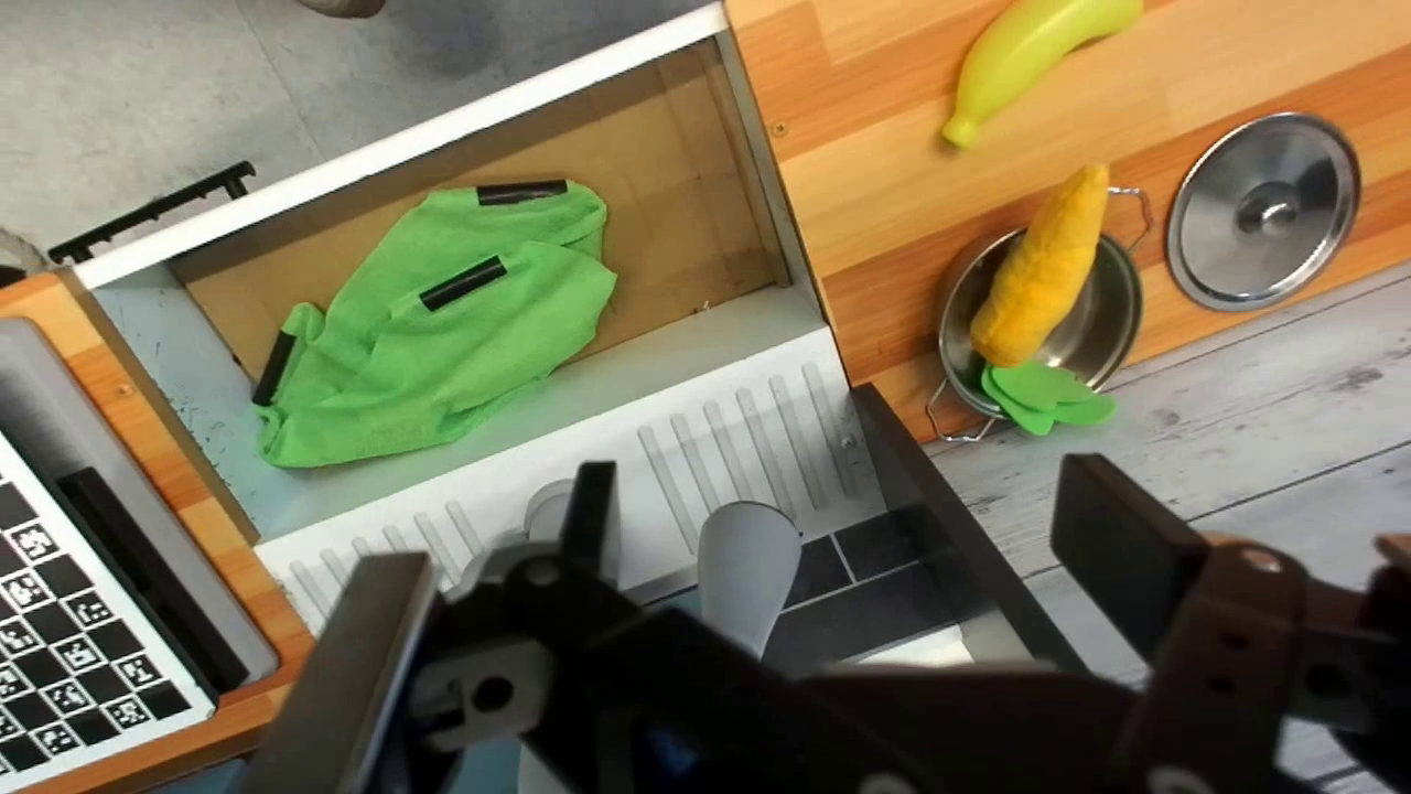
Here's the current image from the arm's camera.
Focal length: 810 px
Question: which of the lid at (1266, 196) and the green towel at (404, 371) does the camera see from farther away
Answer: The green towel.

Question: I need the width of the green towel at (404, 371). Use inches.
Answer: Around 4.4 in.

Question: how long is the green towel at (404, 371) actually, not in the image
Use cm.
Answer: Around 24.9 cm.

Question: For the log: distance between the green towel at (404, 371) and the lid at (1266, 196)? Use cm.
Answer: Around 45.3 cm.

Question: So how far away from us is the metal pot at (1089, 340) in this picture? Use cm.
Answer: Around 38.7 cm.

